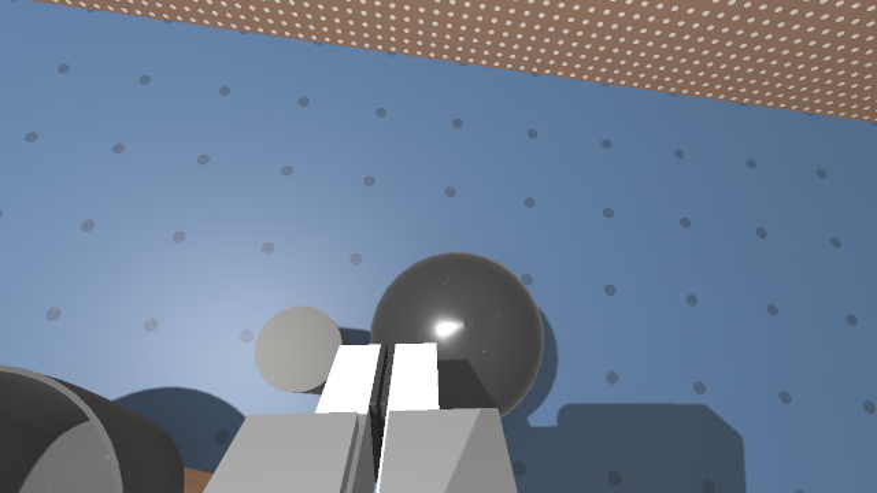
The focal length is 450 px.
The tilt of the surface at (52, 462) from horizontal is 0 deg.
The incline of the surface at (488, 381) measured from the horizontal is 36 deg.
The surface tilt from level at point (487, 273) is 40 deg.
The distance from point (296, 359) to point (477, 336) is 6 cm.
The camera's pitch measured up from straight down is 19 deg.
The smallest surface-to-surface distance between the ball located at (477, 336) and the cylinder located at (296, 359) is 1 cm.
